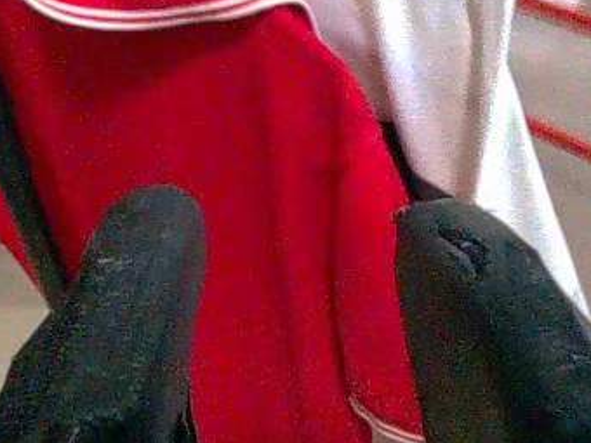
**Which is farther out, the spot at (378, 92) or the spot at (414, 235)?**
the spot at (378, 92)

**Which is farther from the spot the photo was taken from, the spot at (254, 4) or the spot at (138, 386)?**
the spot at (254, 4)

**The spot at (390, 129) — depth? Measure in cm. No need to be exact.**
~35 cm

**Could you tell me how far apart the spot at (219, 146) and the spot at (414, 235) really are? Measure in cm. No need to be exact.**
~29 cm

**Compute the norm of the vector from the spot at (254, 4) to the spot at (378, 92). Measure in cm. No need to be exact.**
~7 cm

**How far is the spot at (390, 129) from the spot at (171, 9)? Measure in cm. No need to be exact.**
~12 cm

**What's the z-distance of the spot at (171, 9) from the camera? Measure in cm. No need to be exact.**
~33 cm

